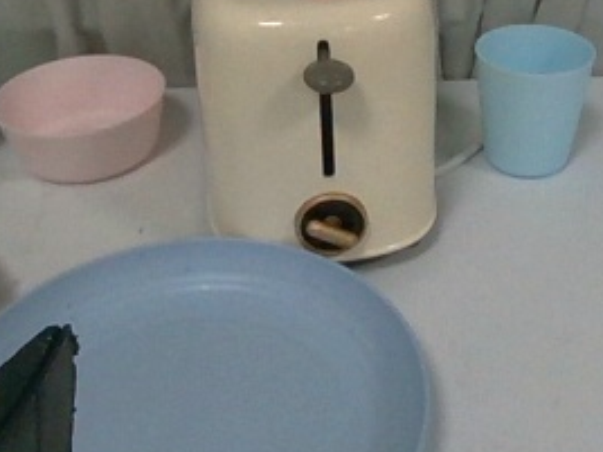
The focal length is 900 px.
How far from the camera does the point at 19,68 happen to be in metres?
0.662

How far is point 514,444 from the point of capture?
0.407m

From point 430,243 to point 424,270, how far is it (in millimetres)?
26

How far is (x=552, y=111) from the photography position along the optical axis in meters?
0.538

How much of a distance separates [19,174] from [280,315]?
0.751 ft

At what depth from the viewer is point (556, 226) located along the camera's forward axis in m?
0.534

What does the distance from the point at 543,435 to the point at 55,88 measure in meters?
0.404

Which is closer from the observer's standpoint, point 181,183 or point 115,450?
point 115,450

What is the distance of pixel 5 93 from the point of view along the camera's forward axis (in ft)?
1.979

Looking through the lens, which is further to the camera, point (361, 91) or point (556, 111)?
point (556, 111)

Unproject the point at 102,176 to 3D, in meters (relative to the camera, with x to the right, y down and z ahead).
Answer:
(-0.129, -0.033, 0.585)

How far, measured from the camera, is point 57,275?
1.536 feet

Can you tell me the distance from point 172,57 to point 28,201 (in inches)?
6.02

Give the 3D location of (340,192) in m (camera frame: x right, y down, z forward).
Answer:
(0.021, -0.018, 0.467)

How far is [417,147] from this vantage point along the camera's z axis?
1.547 feet

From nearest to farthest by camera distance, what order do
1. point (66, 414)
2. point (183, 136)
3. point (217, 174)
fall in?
point (66, 414), point (217, 174), point (183, 136)

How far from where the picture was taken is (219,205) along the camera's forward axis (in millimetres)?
500

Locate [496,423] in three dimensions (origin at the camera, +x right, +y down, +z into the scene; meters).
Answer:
(0.089, 0.089, 0.416)

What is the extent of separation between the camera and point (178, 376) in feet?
1.442

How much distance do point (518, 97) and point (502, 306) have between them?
136 mm

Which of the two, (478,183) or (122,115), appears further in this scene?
(122,115)

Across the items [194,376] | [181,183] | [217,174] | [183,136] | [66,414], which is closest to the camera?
[66,414]

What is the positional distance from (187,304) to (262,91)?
0.121 m
